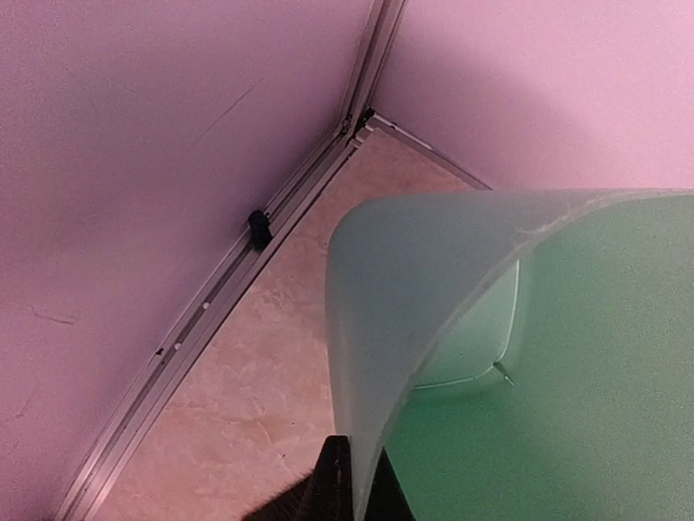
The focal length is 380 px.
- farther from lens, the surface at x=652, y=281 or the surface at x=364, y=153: the surface at x=364, y=153
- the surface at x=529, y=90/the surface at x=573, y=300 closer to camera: the surface at x=573, y=300
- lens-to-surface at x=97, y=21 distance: 11.2 cm
